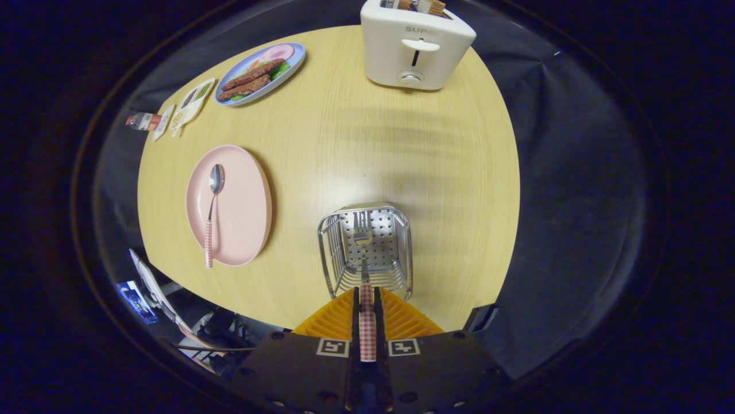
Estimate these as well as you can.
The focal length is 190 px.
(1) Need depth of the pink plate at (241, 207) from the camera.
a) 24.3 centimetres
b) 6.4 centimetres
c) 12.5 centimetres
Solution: a
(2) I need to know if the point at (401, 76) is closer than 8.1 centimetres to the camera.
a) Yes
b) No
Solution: b
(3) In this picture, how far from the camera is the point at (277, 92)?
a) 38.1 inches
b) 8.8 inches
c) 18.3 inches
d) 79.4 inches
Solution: b
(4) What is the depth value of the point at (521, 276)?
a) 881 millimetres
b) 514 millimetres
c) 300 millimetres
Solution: c
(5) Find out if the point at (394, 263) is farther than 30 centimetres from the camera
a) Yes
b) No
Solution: b
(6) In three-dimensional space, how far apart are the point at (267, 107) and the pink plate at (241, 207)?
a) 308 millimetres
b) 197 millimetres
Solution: b
